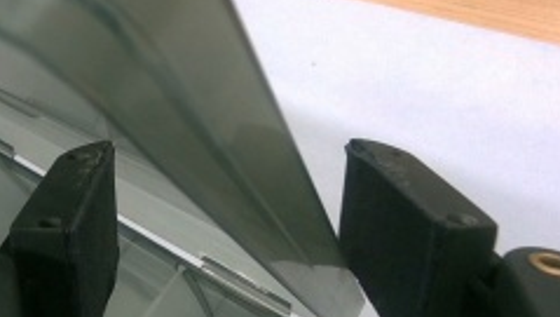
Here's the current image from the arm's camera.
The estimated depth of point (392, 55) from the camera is 10.2 inches.
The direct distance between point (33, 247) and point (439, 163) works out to 7.1 inches.
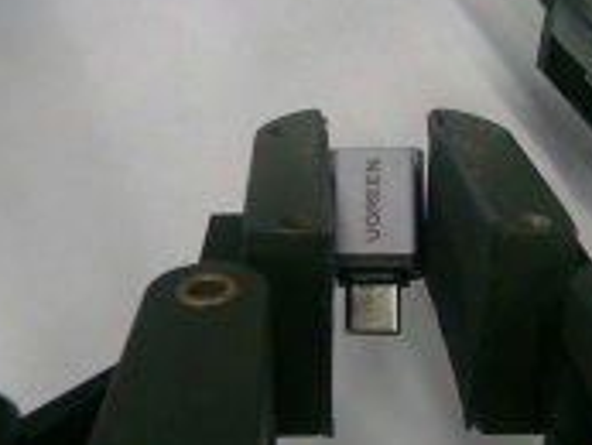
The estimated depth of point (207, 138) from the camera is 5.8 inches.
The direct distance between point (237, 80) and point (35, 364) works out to 2.7 inches.
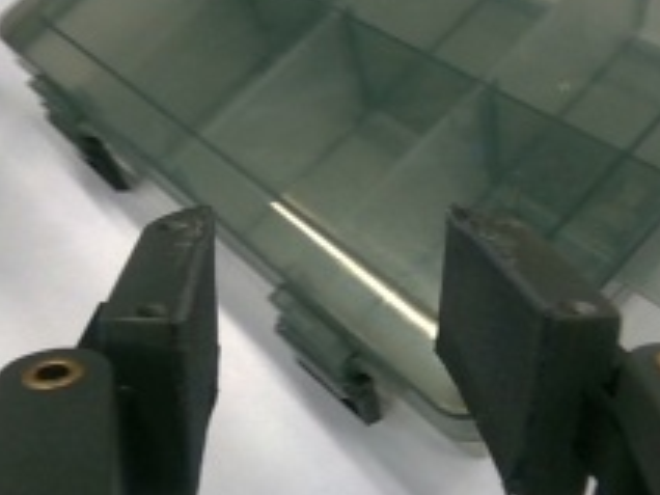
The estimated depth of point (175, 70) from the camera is 8.4 inches.
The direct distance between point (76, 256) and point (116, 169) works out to 1.3 inches.
